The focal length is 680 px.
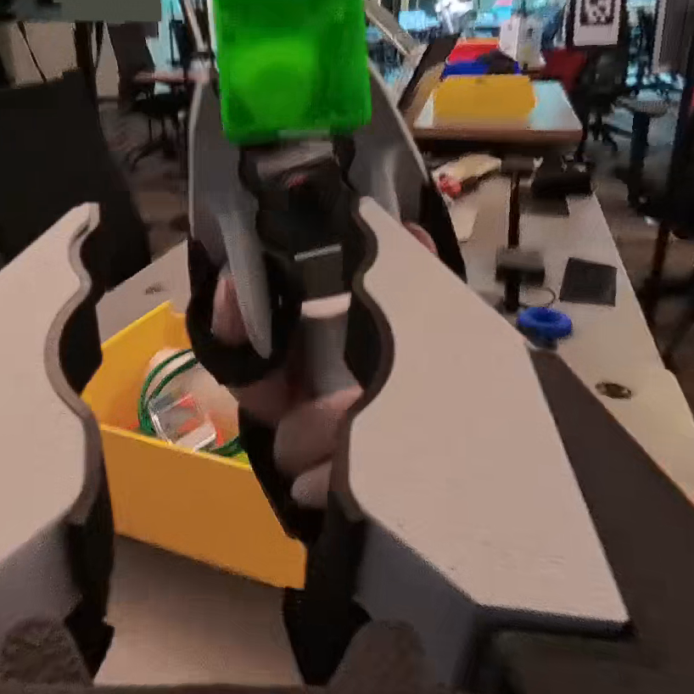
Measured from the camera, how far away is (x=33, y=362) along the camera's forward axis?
8.6 centimetres

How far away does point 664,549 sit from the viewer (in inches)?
3.01

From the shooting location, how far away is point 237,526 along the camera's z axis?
46.2 cm

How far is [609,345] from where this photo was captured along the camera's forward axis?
931mm

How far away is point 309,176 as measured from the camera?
0.213 metres

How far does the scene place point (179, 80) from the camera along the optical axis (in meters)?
4.171

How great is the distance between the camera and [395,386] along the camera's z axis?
90 mm
